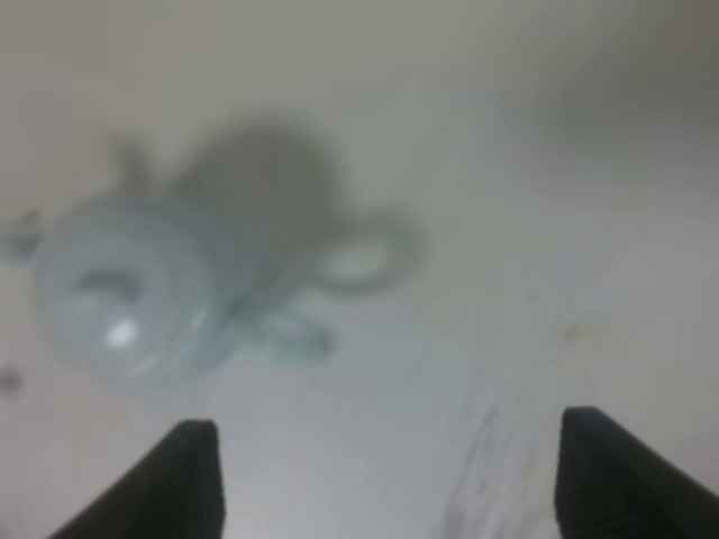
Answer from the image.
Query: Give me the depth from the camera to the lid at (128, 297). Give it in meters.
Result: Roughly 0.279 meters.
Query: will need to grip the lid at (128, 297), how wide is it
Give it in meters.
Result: Roughly 0.075 meters.
